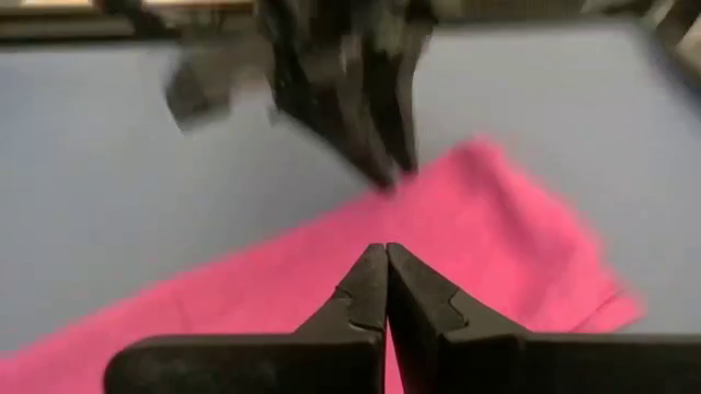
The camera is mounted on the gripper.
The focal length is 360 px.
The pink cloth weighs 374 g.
Checking: how far is the point at (x=564, y=187) from my camera right now? In cm, please. Format: JSON

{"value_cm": 23.6}

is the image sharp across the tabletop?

No, the tabletop and what's on it look quite blurry.

How far away from the viewer does the pink cloth at (x=494, y=229) sit? In cm, please. Format: JSON

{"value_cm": 22.0}

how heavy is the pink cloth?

The pink cloth weighs 374 g.

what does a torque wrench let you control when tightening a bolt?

how much torque is applied

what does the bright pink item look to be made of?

soft fabric

Is the separation between the point at (x=535, y=349) and the camera under 2.3 centimetres? Format: JSON

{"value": false}

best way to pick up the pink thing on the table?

pinch a raised fold and lift

